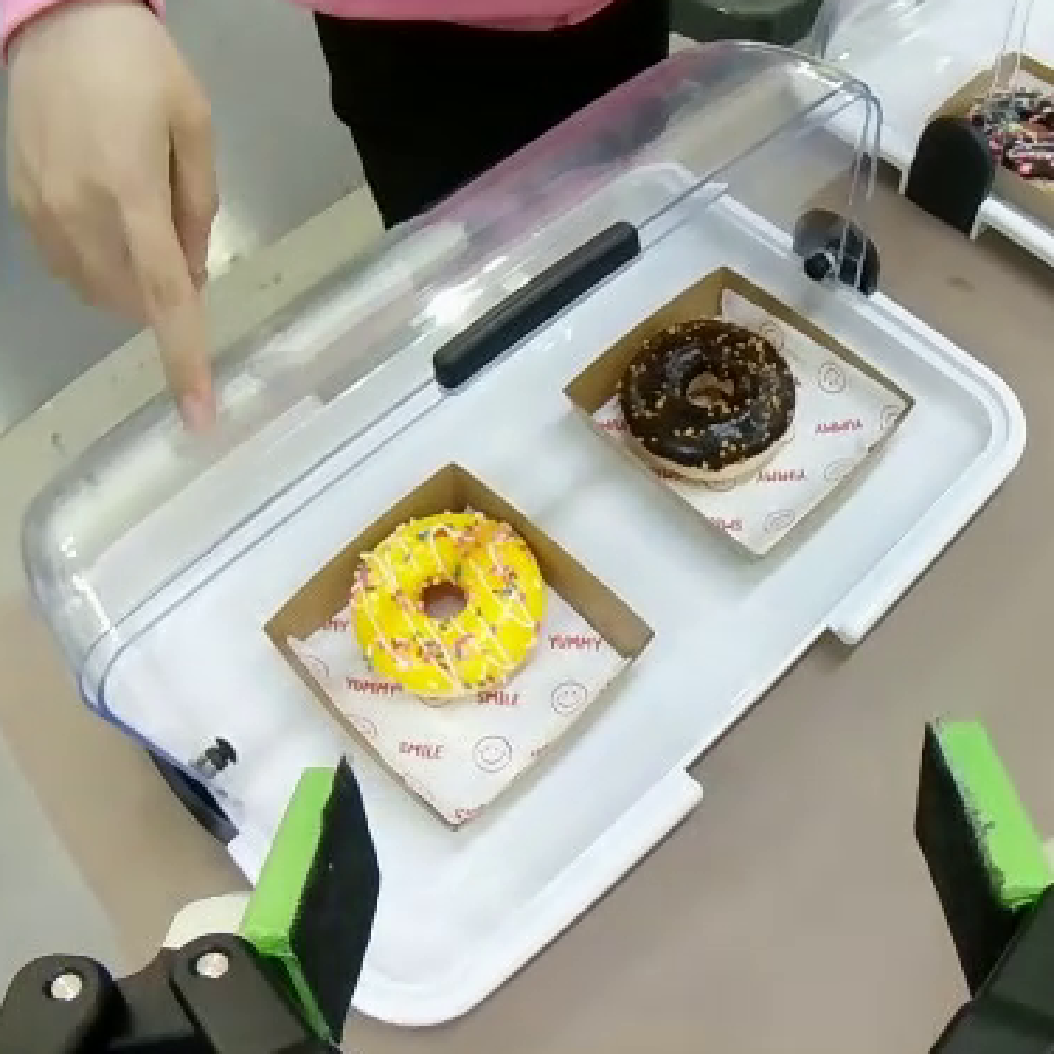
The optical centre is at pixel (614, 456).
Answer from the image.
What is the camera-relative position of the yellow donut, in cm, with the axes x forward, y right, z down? (45.9, -7.9, 9.4)
